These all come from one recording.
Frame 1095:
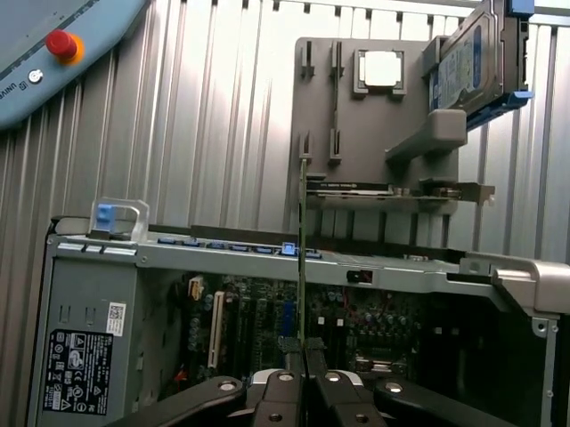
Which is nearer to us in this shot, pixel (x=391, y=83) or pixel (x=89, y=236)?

pixel (x=89, y=236)

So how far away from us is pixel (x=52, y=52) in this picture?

38.5 cm

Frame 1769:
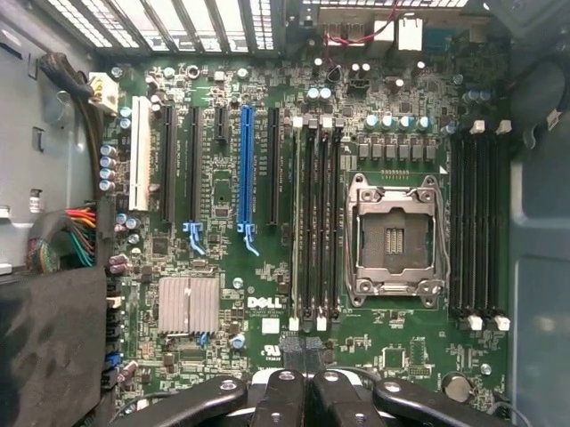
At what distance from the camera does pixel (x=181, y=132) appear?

27.6 cm

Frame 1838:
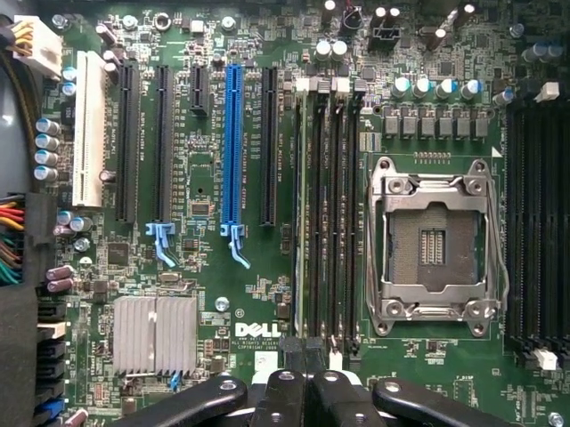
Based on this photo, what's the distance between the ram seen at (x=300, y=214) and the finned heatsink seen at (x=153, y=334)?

10.6 cm

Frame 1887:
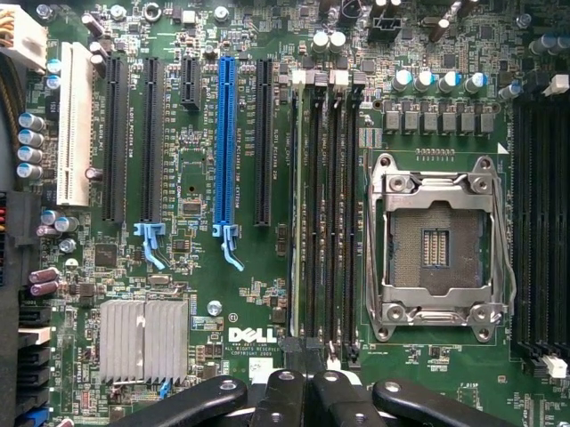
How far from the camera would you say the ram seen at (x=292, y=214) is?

19.3 cm

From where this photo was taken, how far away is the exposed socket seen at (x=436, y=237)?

19.2 cm

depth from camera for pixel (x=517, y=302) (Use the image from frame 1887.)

19.0 cm

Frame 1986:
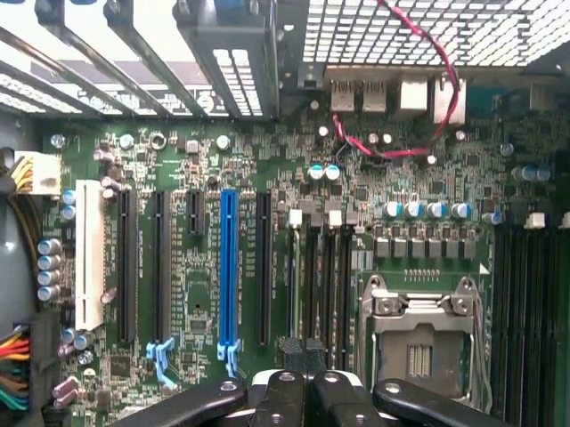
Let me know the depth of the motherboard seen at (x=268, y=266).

20.8 cm

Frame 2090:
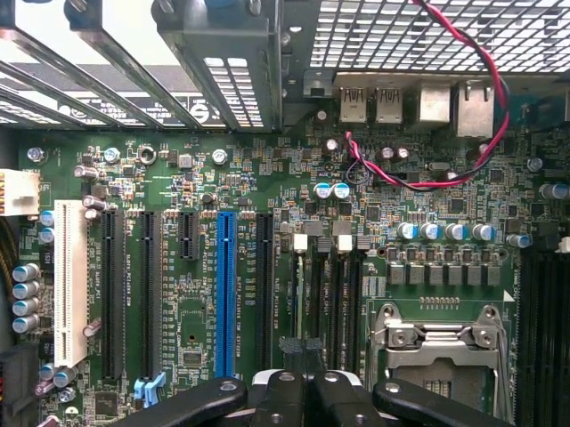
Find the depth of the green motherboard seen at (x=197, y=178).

19.0 cm

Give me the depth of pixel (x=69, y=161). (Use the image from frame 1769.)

24.7 cm

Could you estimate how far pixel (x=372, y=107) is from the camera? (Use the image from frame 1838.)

20.5 cm

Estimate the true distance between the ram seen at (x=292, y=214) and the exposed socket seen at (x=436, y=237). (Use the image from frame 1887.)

8.0 cm

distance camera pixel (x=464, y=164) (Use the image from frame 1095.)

43.9 cm

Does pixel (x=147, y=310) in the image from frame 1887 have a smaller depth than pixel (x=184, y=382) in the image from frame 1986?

yep

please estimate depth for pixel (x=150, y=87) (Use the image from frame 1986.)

16.0 cm

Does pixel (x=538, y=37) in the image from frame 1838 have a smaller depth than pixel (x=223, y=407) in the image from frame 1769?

nope

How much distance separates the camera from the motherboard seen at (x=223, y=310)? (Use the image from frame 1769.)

27.3 cm

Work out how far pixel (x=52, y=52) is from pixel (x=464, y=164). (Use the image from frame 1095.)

50.1 cm

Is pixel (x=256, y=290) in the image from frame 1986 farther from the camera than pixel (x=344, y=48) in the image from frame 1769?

nope

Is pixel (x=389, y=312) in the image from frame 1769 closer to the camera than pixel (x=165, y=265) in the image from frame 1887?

nope

